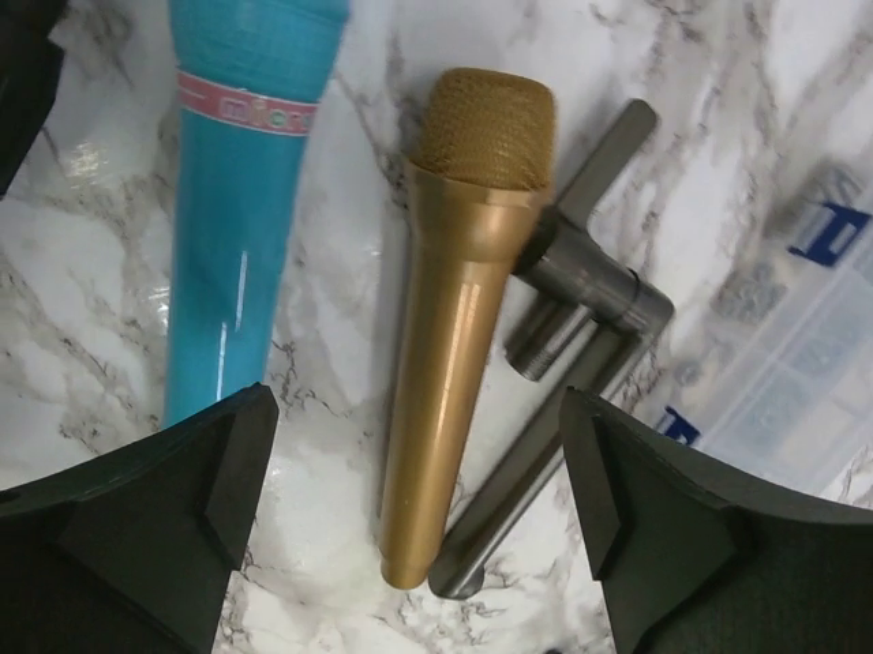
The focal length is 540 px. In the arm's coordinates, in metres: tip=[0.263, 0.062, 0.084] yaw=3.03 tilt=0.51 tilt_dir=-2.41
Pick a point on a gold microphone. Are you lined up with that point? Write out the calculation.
Gold microphone: at (459, 327)
Going straight down, the gripper lands at: (357, 296)
Error right in the image ≈ 0.028 m
Error up in the image ≈ -0.001 m
Image right, in the arm's axes = (cos(yaw), sin(yaw)) = (cos(3.03), sin(3.03)) = (-0.994, 0.111)
Image up, in the arm's axes = (-sin(yaw), cos(yaw)) = (-0.111, -0.994)
Move = error right × image right + error up × image up = 0.028 × (-0.994, 0.111) + (-0.001) × (-0.111, -0.994) = (-0.028, 0.004) m
Goal = tip + move = (0.263, 0.062) + (-0.028, 0.004) = (0.235, 0.066) m
Distance to move = √((-0.028)² + 0.004²) = 0.028 m
Lined up (within 0.02 m)? 0.028 ≥ 0.02, so no
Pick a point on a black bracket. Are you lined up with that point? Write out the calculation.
Black bracket: at (600, 293)
Going straight down, the gripper lands at: (357, 296)
Error right in the image ≈ 0.093 m
Error up in the image ≈ -0.001 m
Image right, in the arm's axes = (cos(yaw), sin(yaw)) = (cos(3.03), sin(3.03)) = (-0.994, 0.111)
Image up, in the arm's axes = (-sin(yaw), cos(yaw)) = (-0.111, -0.994)
Move = error right × image right + error up × image up = 0.093 × (-0.994, 0.111) + (-0.001) × (-0.111, -0.994) = (-0.092, 0.011) m
Goal = tip + move = (0.263, 0.062) + (-0.092, 0.011) = (0.171, 0.073) m
Distance to move = √((-0.092)² + 0.011²) = 0.093 m
Lined up (within 0.02 m)? 0.093 ≥ 0.02, so no
